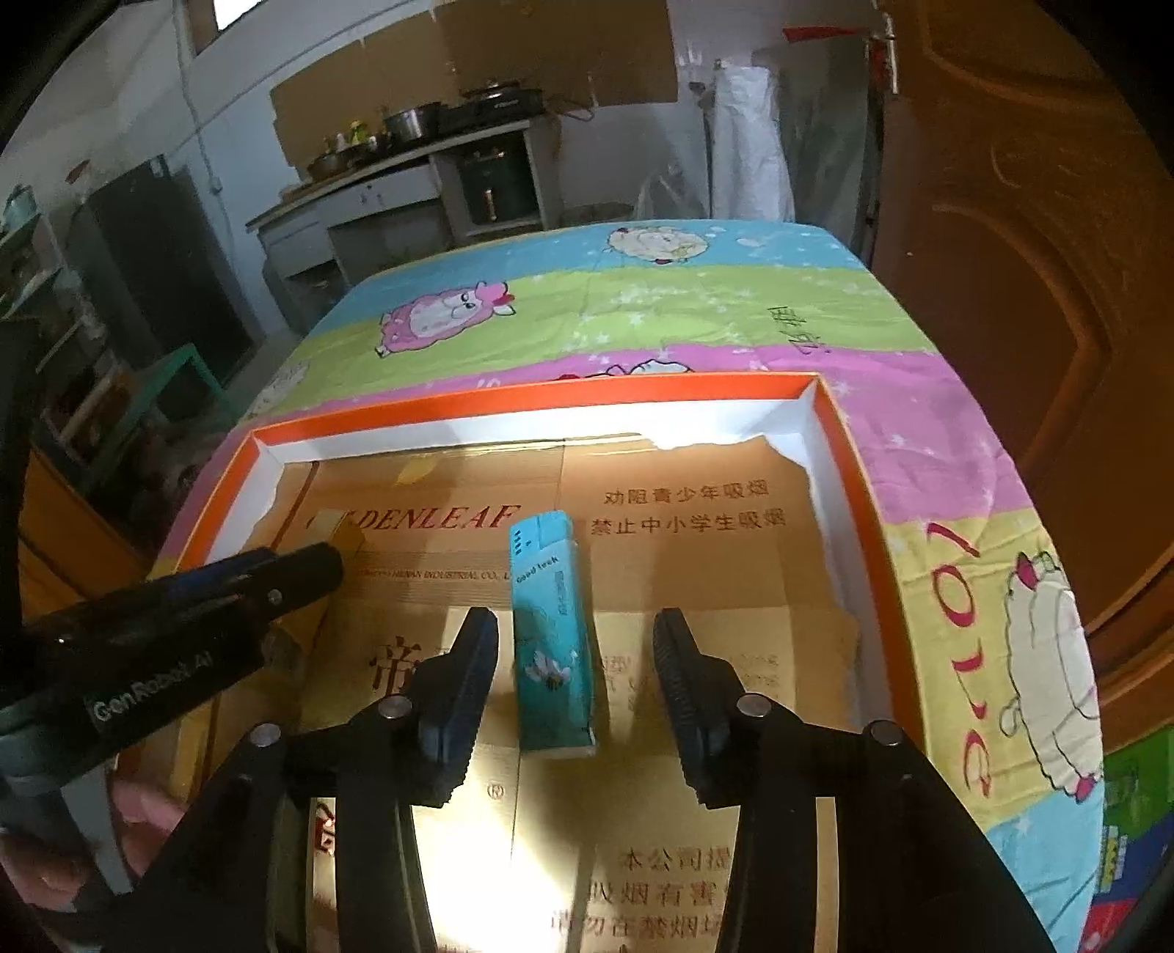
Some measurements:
### How much jaw opening does the teal box require? Report lengths in meters.
0.024

### What's the camera's distance to the teal box? Report lengths in meters.
0.131

